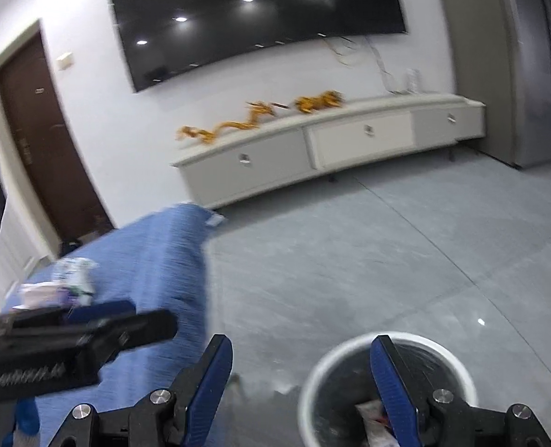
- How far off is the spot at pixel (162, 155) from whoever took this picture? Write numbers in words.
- one hundred fifty-two centimetres
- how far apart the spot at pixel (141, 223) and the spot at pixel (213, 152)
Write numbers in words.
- eighty-three centimetres
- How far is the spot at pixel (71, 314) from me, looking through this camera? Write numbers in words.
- sixteen centimetres
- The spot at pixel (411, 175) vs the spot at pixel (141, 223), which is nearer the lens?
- the spot at pixel (141, 223)
